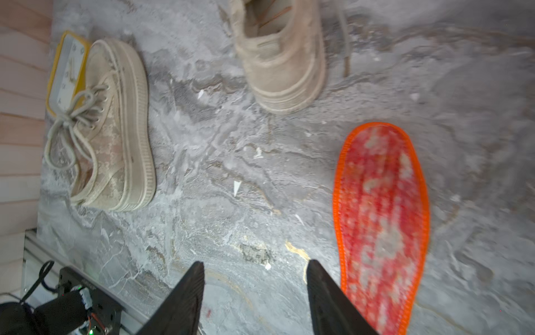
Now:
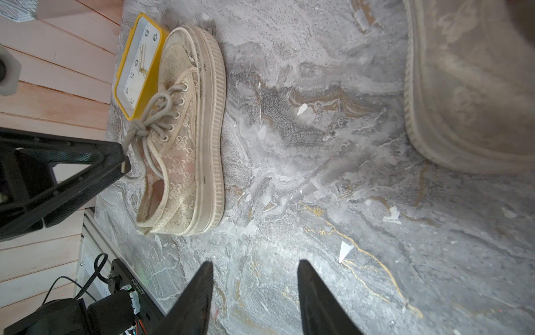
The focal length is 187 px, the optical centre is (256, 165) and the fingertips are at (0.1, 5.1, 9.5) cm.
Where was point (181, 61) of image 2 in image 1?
[103, 67]
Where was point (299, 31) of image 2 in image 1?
[193, 38]
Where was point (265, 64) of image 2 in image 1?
[174, 65]
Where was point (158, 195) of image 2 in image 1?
[89, 175]
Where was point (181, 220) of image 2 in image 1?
[113, 192]
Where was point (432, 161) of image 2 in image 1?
[271, 113]
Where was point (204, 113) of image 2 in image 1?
[127, 106]
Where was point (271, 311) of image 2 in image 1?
[198, 252]
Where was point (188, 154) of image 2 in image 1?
[114, 138]
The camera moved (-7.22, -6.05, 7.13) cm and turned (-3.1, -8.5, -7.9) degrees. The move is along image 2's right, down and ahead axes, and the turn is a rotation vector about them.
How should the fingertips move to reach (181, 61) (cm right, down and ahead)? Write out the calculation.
Same point in image 1: (103, 67)
Lens distortion: small, but non-square pixels can throw off triangulation
Depth ≈ 22.4 cm
Right of the camera ≈ -9.0 cm
Down from the camera ≈ -11.6 cm
From the fingertips = (right, down, depth) − fingertips = (-9.0, -11.6, 22.4) − (0.1, 5.1, 9.5) = (-9.1, -16.7, 12.9) cm
Between the fingers? no
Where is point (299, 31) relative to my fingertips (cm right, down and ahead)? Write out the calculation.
Same point in image 1: (193, 38)
Lens distortion: small
Corrected for the turn = (193, 38) rotated by (3.1, 8.5, 7.9) degrees = (239, 21)
Shift in x = 239 − 299 = -60 px
Pixels from centre = 239 − 256 = -17 px
Depth = (focal length × move right − pixels from centre × move ahead) ÷ shift = (187 × (-7.22) − (-17) × 7.13) ÷ (-60) = (-1350.14 − (-121.21)) ÷ (-60) = -1228.93 ÷ (-60) = 20.5 cm
Right of the camera ≈ 4.8 cm
Down from the camera ≈ -13.7 cm
From the fingertips = (right, down, depth) − fingertips = (4.8, -13.7, 20.5) − (0.1, 5.1, 9.5) = (4.7, -18.8, 11.0) cm
Between the fingers? no
